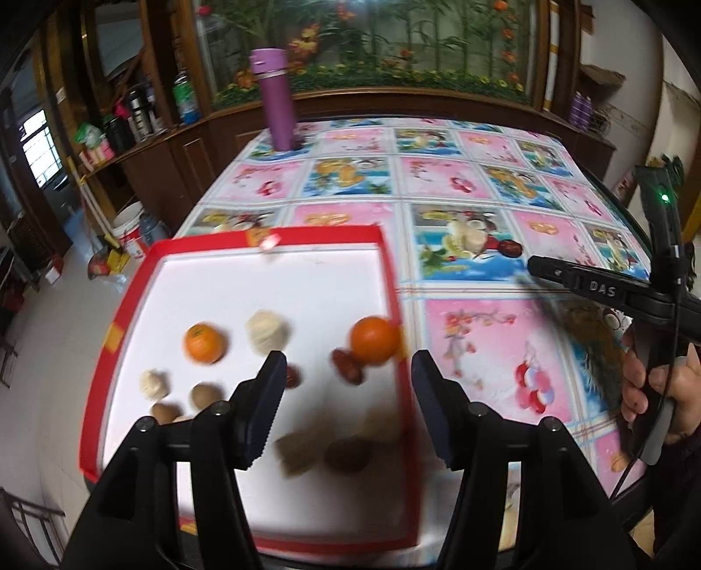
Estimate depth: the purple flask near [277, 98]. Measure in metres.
I'd say 0.392 m.
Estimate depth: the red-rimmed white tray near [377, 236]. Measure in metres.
I'd say 0.257 m.
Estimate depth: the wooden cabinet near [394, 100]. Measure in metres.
I'd say 1.010 m.
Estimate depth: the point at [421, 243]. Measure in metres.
I'd say 0.275 m.
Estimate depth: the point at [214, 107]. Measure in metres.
I'd say 1.051 m.
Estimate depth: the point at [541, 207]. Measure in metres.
I'd say 0.313 m.
